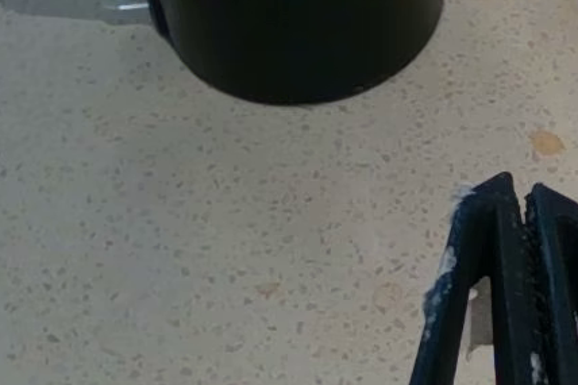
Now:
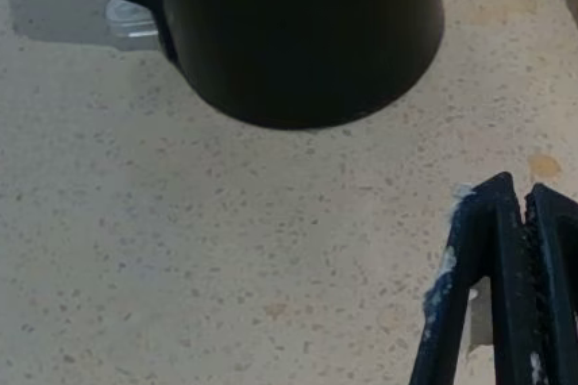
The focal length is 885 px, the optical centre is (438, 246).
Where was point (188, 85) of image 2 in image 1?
[179, 60]
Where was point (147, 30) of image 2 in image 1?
[138, 2]
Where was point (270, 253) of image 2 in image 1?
[263, 231]
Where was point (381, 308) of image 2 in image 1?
[377, 288]
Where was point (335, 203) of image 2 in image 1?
[330, 180]
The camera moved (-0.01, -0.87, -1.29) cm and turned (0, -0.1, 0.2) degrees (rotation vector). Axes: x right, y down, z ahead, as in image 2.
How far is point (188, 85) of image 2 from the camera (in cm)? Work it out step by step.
Match in image 1: (179, 60)
Lens distortion: small
With the camera's turn undone = (179, 60) rotated by (0, 0.1, -0.2) degrees = (180, 61)
Disparity in y = 61 − 85 = -24 px
Pixels from centre = 61 − 246 = -185 px
Depth = (focal length × move down − pixels from centre × move ahead) / disparity = (885 × (-0.87) − (-185) × (-1.29)) / (-24) = (-769.95 − 238.65) / (-24) = -1008.6 / (-24) = 42.0 cm
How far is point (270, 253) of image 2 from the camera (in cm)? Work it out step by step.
Match in image 1: (263, 231)
Lens distortion: small
With the camera's turn undone = (263, 231) rotated by (0, 0.1, -0.2) degrees = (265, 232)
Disparity in y = 232 − 253 = -21 px
Pixels from centre = 232 − 246 = -14 px
Depth = (focal length × move down − pixels from centre × move ahead) / disparity = (885 × (-0.87) − (-14) × (-1.29)) / (-21) = (-769.95 − 18.06) / (-21) = -788.01 / (-21) = 37.5 cm
